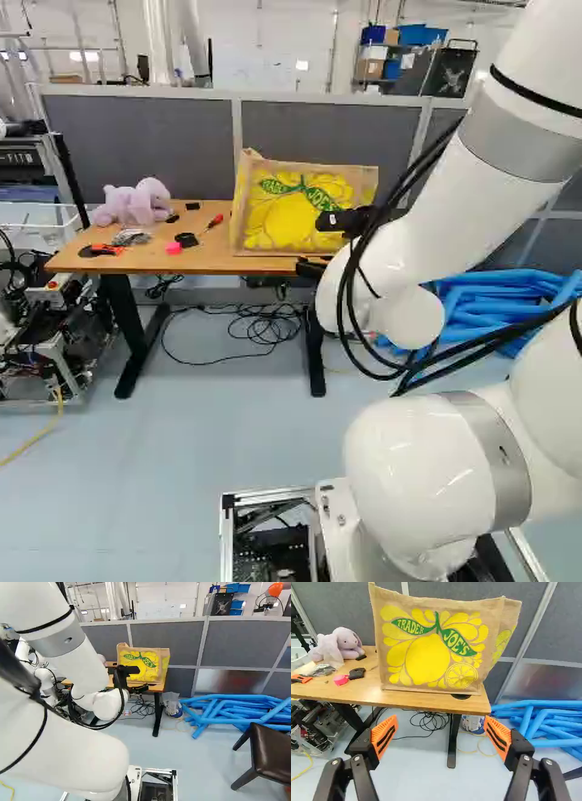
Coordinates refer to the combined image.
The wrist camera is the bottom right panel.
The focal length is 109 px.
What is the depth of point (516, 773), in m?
0.09
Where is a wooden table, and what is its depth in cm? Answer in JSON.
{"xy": [427, 701], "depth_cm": 43.1}
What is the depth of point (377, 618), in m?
0.33
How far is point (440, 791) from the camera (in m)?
0.75
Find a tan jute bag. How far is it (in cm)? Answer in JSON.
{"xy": [434, 650], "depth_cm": 41.0}
